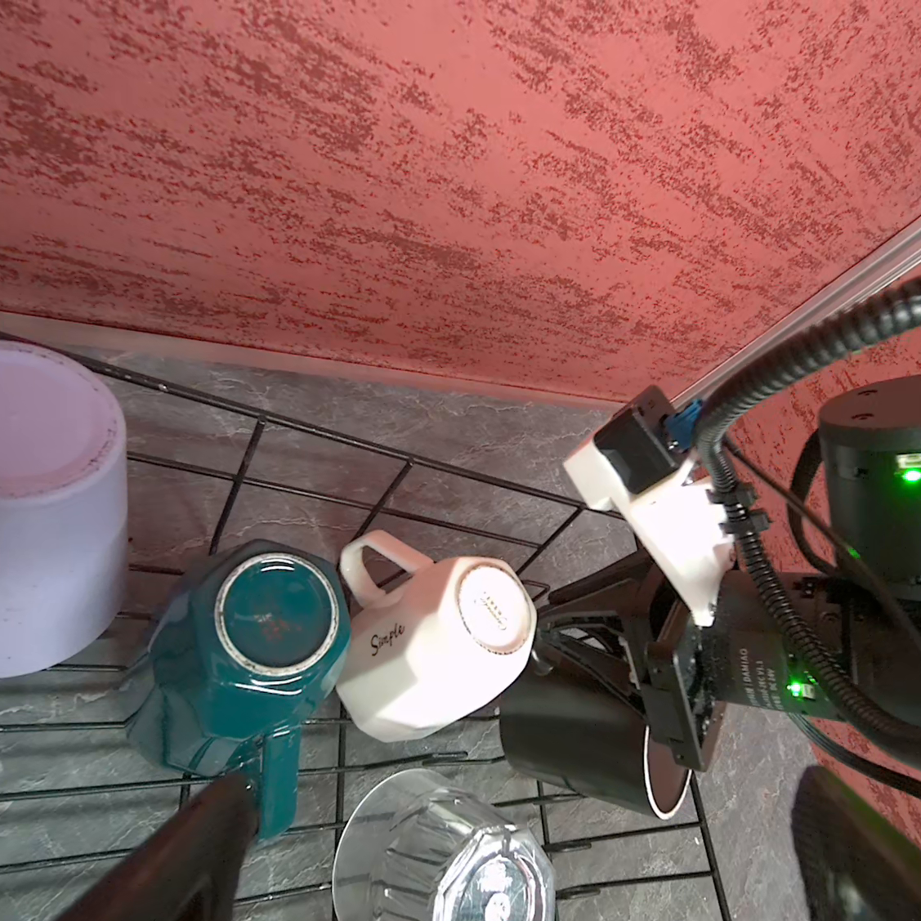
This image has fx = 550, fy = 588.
1. If the image were flipped so that left becomes right, which side of the teal cup near 235,672 would the lavender tumbler near 1,502 be on, left or right?
right
2. Does the teal cup near 235,672 lie within pixel columns width / 2 to width?
no
3. With a dark bar growing down from the image's top, would the lavender tumbler near 1,502 stay uncovered longer than the teal cup near 235,672?
no
4. If the lavender tumbler near 1,502 were slid straight up to the top edge of the photo, would it still be in the right half?
no
